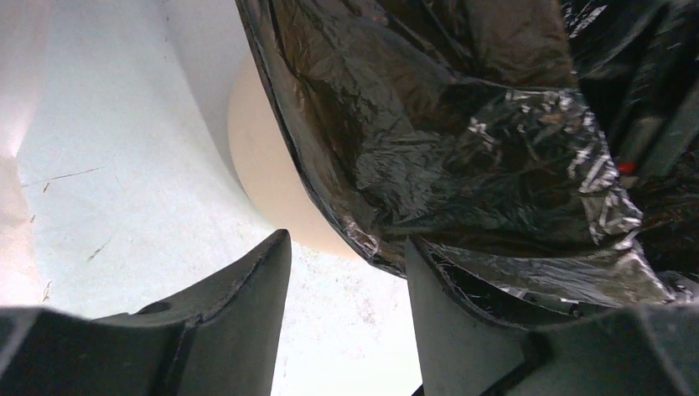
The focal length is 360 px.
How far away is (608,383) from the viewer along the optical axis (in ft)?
0.123

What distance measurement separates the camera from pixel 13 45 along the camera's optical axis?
0.210 m

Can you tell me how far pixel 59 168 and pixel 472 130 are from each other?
0.793 ft

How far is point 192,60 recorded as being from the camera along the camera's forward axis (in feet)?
0.893

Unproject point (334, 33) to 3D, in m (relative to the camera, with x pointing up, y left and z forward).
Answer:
(0.049, 0.004, 0.107)

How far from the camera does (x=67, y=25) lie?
0.742 ft

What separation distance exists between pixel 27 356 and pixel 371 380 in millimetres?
366

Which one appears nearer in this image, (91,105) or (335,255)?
(91,105)

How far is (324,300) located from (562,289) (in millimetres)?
231

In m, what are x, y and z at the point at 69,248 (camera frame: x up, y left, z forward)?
(-0.031, 0.170, 0.217)

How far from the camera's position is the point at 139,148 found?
245mm

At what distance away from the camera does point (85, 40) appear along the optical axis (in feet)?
0.758

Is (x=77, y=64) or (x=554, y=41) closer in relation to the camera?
(x=554, y=41)

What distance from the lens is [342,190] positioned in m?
0.147

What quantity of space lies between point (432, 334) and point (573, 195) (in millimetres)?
53

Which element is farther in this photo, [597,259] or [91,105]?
[91,105]

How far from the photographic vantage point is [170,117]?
0.259 meters
